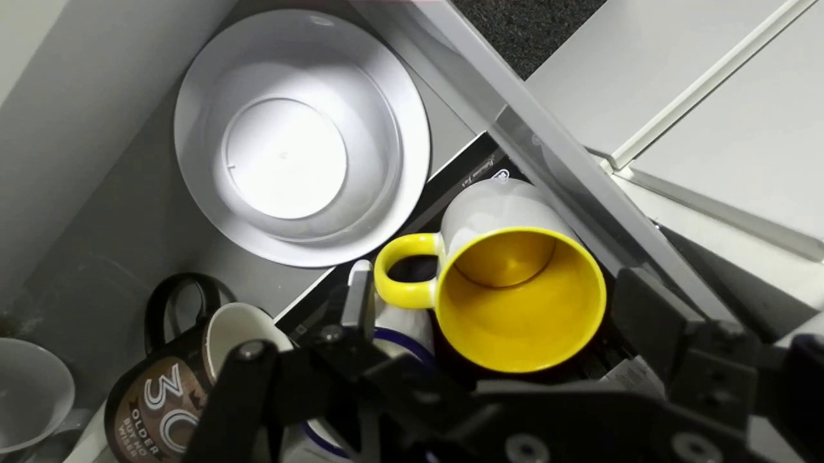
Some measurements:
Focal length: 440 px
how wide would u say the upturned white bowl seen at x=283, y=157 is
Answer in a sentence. It's about 16.7cm across.
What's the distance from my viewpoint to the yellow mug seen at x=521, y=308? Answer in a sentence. The yellow mug seen at x=521, y=308 sits about 27.5cm away.
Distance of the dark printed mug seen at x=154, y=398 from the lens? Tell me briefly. 26.3cm, roughly.
